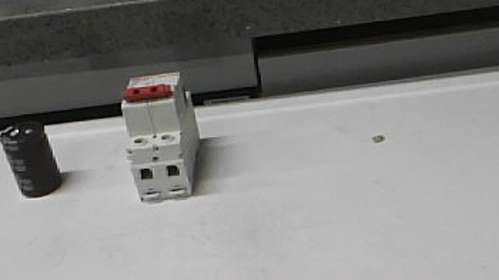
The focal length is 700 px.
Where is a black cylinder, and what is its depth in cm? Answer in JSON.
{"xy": [23, 142], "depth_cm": 47.0}
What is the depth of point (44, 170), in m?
0.48
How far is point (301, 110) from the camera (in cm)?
54.5
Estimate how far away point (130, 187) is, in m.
0.48
